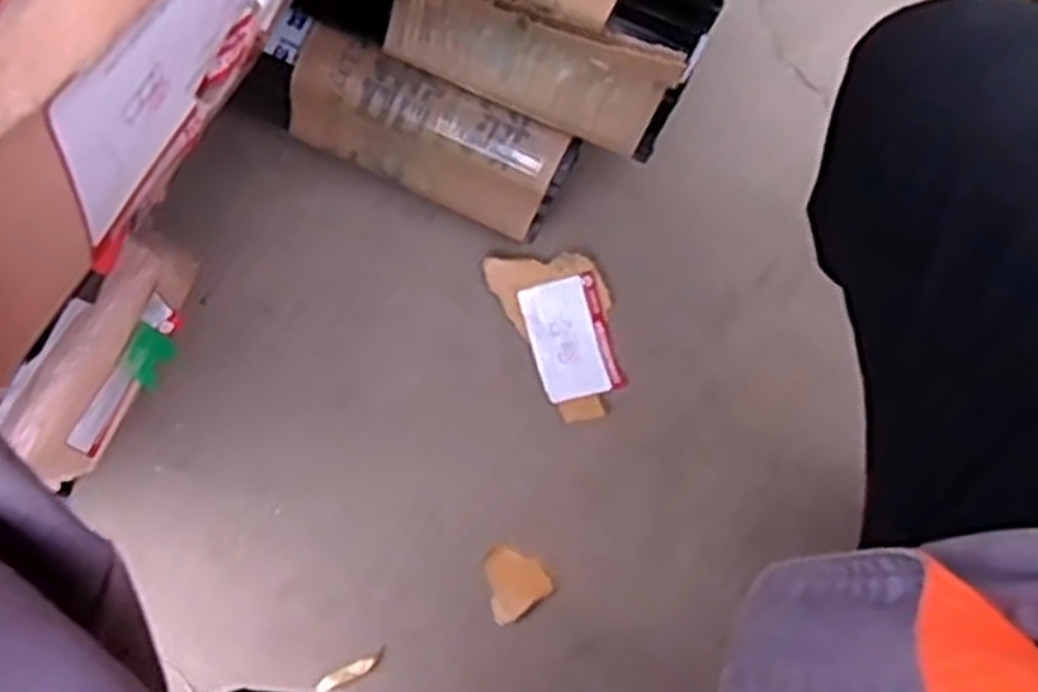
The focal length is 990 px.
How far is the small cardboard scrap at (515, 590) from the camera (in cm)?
75.6
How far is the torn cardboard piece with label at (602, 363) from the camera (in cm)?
80.0
